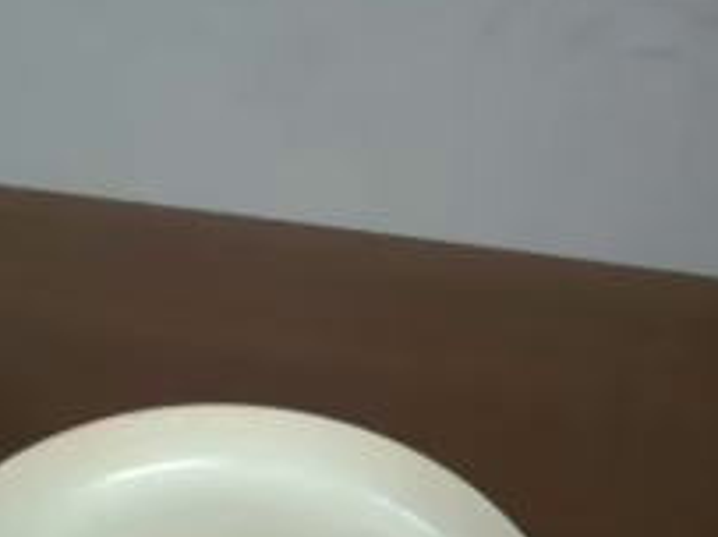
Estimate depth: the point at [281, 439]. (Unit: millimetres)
The camera is 373 millimetres from the point at [281, 439].
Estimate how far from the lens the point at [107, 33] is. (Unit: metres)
Close to 0.605 metres.
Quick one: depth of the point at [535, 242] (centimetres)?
It's roughly 63.8 centimetres from the lens.
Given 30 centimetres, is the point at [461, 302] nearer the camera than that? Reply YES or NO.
NO
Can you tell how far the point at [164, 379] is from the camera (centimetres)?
Somewhere near 47.5 centimetres.
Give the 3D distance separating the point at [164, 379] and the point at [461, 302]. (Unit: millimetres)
It comes to 169 millimetres.
